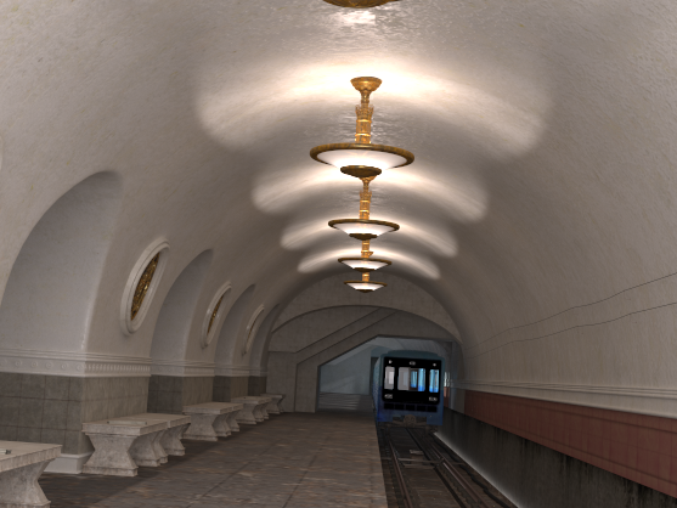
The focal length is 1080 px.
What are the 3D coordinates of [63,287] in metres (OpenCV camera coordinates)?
(-2.82, 0.34, 10.94)

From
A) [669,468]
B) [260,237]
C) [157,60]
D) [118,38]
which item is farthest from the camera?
[260,237]

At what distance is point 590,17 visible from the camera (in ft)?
23.7

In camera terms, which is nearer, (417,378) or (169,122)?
(169,122)

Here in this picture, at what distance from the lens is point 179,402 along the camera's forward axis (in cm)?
1680

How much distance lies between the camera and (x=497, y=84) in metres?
9.56

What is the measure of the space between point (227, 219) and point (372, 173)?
16.4 ft

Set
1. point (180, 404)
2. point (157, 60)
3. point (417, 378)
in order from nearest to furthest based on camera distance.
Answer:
point (157, 60) < point (180, 404) < point (417, 378)

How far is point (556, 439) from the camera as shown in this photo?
15.4m

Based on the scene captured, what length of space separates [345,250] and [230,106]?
14.3 metres

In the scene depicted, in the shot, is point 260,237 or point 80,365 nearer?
point 80,365

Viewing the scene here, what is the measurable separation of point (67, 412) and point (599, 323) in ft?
19.6

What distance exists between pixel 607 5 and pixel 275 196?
29.5 ft

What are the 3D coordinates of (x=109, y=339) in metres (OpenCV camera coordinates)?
(-2.54, 0.95, 11.88)

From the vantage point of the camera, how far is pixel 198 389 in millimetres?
18448

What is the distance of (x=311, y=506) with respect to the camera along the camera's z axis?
9.47 m

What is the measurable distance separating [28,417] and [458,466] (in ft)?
62.2

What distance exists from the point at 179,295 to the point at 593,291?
7.01 m

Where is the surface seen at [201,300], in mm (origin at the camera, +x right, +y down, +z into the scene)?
(-2192, 747, 17094)

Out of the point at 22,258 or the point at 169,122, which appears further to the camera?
the point at 22,258

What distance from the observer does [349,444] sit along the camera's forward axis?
1826cm

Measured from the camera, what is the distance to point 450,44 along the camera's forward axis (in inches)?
354

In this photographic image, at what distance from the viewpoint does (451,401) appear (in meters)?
34.5
